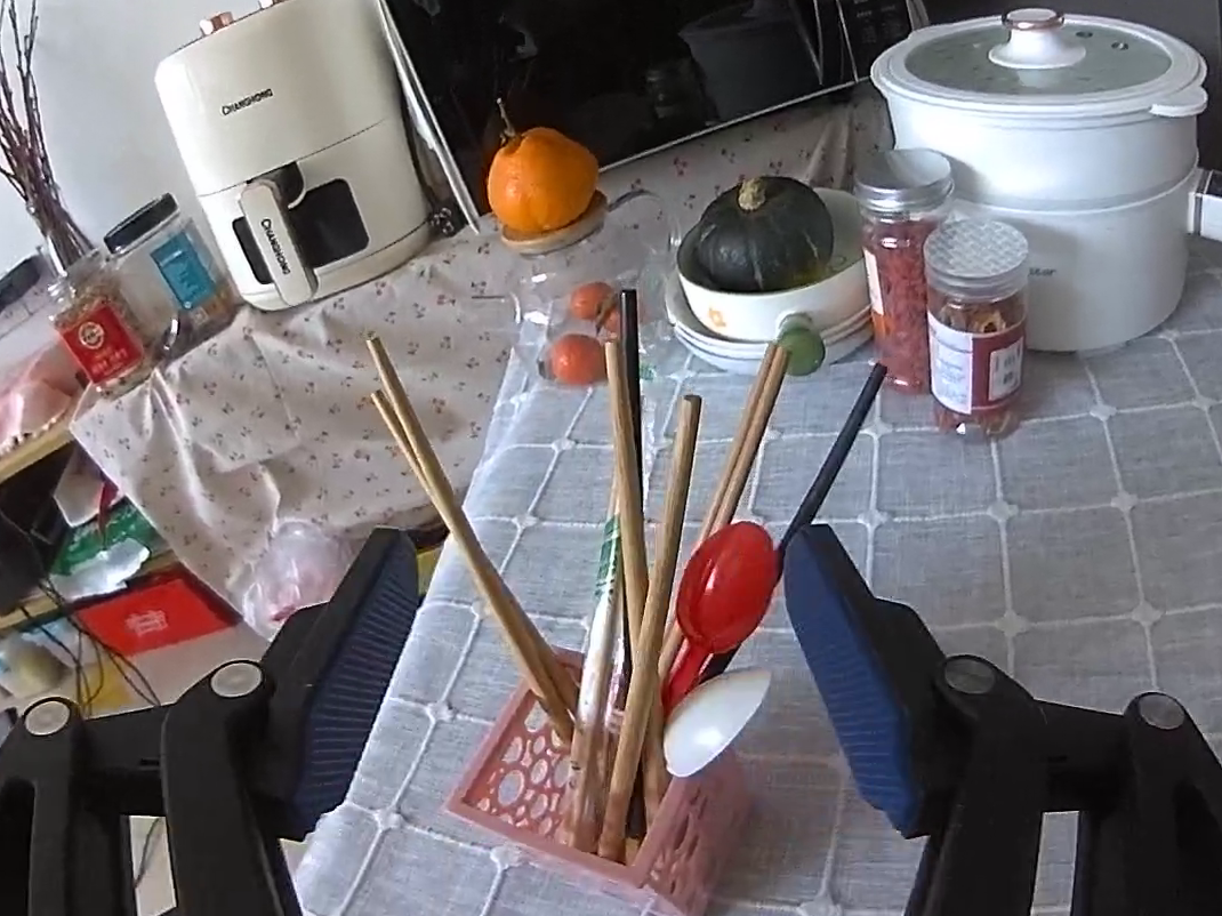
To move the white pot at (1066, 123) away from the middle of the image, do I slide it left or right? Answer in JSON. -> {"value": "right"}
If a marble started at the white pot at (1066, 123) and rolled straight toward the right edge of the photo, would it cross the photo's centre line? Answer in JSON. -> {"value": "no"}
